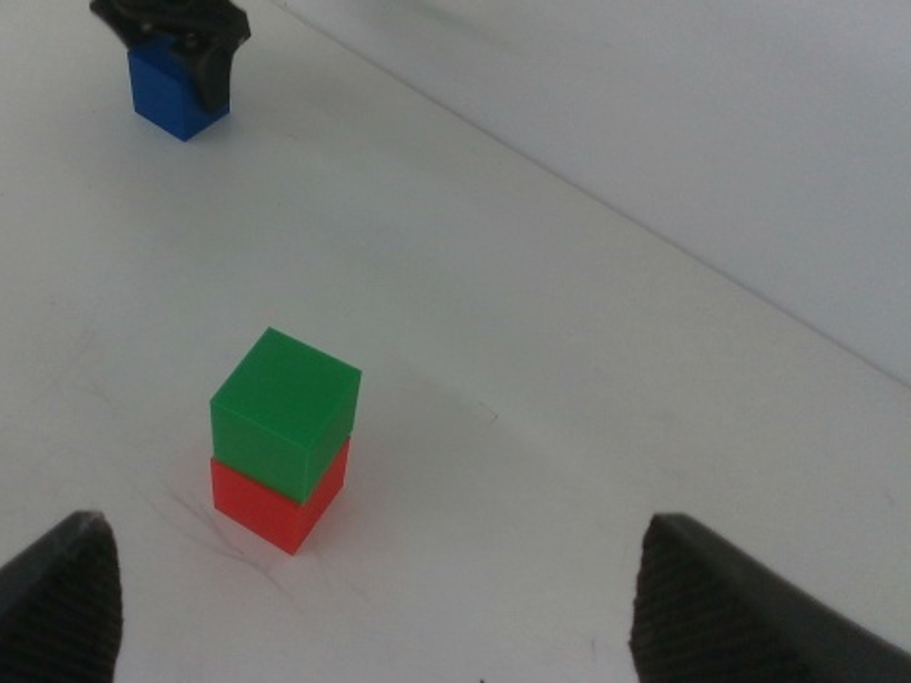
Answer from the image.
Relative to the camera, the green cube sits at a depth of 38.2 cm.
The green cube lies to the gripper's left.
